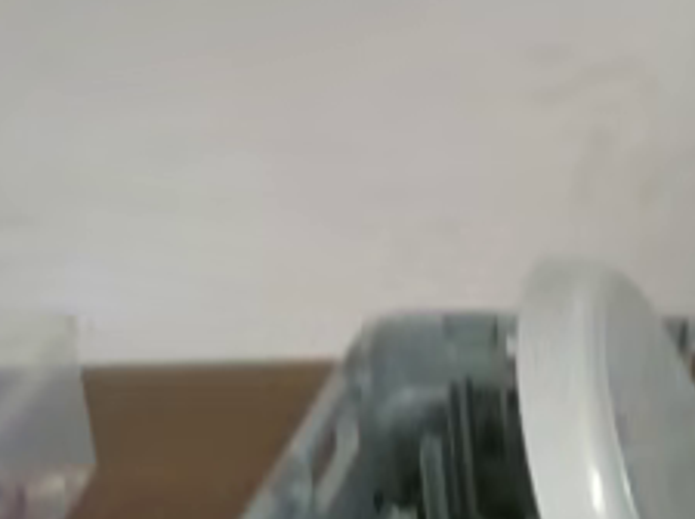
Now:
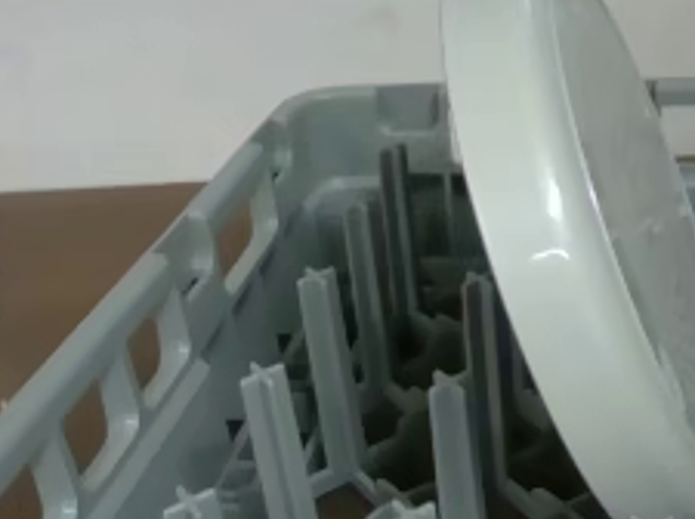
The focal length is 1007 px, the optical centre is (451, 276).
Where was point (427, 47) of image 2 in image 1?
[483, 252]
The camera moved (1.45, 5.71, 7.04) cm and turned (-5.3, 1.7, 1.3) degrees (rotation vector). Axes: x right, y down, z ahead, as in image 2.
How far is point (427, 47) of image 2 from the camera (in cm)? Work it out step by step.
In image 1: (483, 252)
Lens distortion: small
With the camera's turn undone = (483, 252) rotated by (5.3, -1.7, -1.3) degrees = (452, 158)
Disparity in y = 158 - 47 = 111 px
Pixels from centre = 158 - 276 = -118 px
Depth = (focal length * move down - pixels from centre * move ahead) / disparity = (1007 * 5.71 - (-118) * 7.04) / 111 = (5749.97 - (-830.72)) / 111 = 6580.69 / 111 = 59.3 cm
